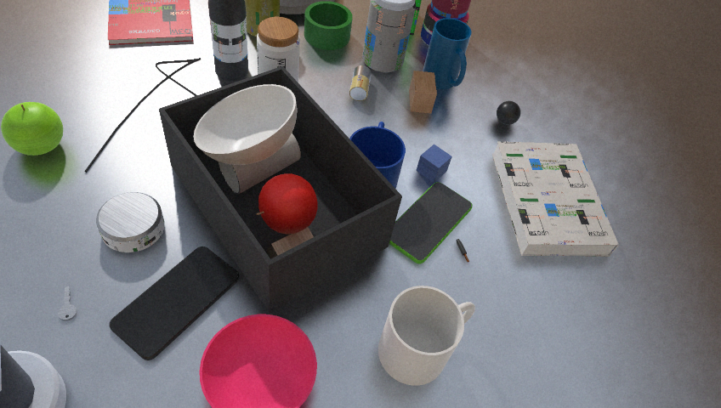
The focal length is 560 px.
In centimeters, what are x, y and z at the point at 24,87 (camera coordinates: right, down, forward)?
(-56.3, -19.4, 94.4)

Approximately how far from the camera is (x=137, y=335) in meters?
0.696

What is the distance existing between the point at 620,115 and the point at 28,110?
101.7cm

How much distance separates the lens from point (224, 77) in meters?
1.011

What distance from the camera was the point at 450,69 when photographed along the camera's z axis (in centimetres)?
103.2

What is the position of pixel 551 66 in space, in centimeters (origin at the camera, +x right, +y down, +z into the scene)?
(39.1, -28.1, 115.5)

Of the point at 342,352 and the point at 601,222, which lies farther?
the point at 601,222

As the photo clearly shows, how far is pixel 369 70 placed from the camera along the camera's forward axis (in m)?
1.034

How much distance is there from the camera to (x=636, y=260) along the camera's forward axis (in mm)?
870

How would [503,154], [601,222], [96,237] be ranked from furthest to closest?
[503,154], [601,222], [96,237]

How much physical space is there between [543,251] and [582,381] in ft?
0.643

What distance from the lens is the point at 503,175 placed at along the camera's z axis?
92.7 centimetres

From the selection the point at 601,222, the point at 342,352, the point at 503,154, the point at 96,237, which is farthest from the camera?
the point at 503,154

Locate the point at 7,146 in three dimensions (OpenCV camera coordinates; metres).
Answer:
(-0.541, -0.088, 0.863)

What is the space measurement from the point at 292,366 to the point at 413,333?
164 millimetres

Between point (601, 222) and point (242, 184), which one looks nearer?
point (242, 184)

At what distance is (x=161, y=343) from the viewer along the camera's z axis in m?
0.693

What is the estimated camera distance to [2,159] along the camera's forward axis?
2.780 feet

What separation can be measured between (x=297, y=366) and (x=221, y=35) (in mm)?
562

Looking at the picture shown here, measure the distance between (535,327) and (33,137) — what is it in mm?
761

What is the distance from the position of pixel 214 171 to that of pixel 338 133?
218mm

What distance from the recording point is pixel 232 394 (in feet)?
2.191

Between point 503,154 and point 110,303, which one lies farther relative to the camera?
point 503,154
